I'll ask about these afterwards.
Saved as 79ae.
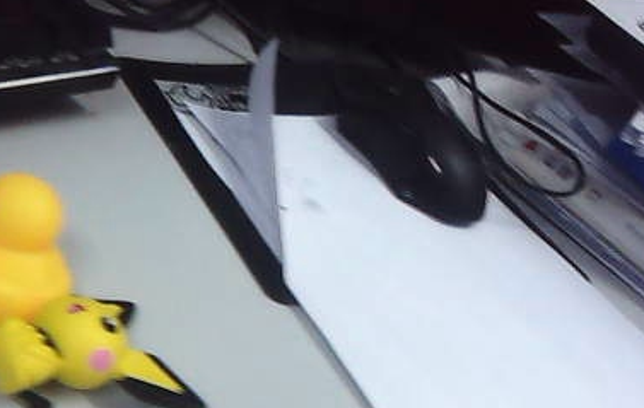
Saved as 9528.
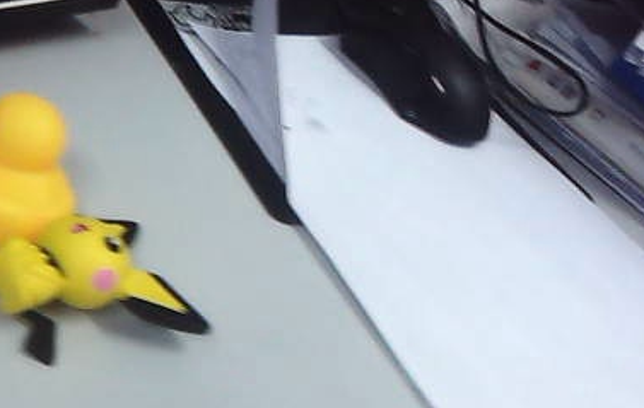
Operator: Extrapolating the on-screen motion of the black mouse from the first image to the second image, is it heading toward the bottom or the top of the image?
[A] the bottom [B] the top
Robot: B
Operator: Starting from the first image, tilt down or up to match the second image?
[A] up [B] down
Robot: B
